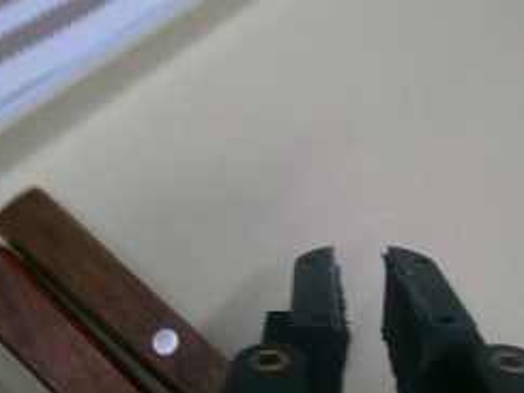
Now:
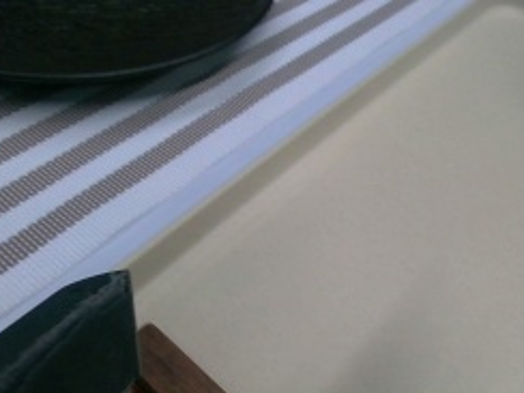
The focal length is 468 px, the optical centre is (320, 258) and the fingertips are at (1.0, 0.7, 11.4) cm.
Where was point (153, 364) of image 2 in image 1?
[36, 228]
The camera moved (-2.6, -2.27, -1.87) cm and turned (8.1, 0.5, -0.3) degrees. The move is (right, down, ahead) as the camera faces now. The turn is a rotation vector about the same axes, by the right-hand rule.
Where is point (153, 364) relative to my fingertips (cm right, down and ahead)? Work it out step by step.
Match in image 1: (36, 228)
Lens distortion: small
Corrected for the turn = (36, 228) rotated by (-8.1, -0.5, 0.3) degrees = (30, 293)
Disparity in x = 30 − 153 = -123 px
Pixels from centre = 30 − 320 = -290 px
Depth = (focal length × move right − pixels from centre × move ahead) ÷ disparity = (468 × (-2.6) − (-290) × (-1.87)) ÷ (-123) = (-1216.8 − 542.3) ÷ (-123) = -1759.1 ÷ (-123) = 14.3 cm
Right of the camera = (x − centre x) × depth ÷ focal length = (153 − 320) × 14.3 ÷ 468 = -5.1 cm
Down from the camera = (y − centre y) × depth ÷ focal length = (364 − 258) × 14.3 ÷ 468 = 3.2 cm
From the fingertips = (right, down, depth) − fingertips = (-5.1, 3.2, 14.3) − (1.0, 0.7, 11.4) = (-6.1, 2.5, 2.9) cm
Between the fingers? no
